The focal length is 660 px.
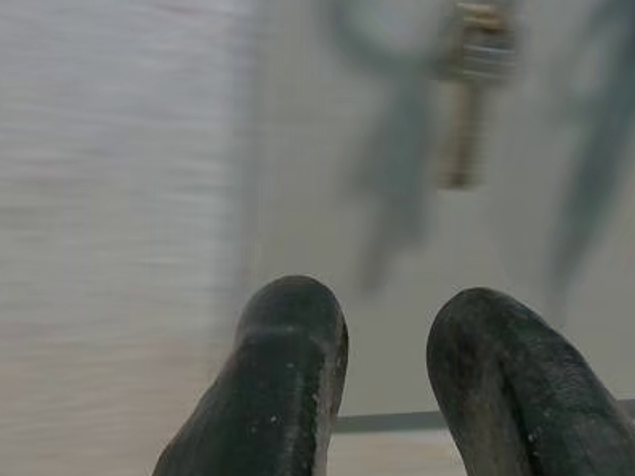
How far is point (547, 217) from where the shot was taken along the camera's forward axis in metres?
0.180

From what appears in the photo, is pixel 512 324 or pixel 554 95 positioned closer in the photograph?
pixel 512 324

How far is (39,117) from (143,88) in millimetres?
24

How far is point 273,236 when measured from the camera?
0.168 metres

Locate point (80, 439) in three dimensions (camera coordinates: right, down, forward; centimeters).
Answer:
(-6.5, 5.6, 18.1)

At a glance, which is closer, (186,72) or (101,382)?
(186,72)

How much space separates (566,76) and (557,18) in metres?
0.015

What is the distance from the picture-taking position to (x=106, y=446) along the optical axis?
183mm

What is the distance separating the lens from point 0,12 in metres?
0.139

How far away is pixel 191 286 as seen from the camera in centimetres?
17.0

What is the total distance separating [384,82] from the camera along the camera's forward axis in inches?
6.18

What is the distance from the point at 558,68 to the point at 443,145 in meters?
0.035

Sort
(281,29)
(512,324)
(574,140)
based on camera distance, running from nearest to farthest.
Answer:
(512,324) → (281,29) → (574,140)

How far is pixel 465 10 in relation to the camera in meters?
0.153

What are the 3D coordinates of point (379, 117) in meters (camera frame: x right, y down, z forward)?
(0.015, -0.029, 0.160)

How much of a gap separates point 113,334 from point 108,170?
4.4cm

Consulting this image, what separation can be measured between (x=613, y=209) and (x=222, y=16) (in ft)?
0.388

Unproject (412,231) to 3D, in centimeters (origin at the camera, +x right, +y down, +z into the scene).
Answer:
(2.5, -0.2, 17.3)

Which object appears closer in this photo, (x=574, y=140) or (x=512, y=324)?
(x=512, y=324)

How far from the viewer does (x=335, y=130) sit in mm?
160

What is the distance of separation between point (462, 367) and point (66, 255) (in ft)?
0.358

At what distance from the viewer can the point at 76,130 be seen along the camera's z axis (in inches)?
5.92

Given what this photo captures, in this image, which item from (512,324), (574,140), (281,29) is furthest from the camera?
(574,140)
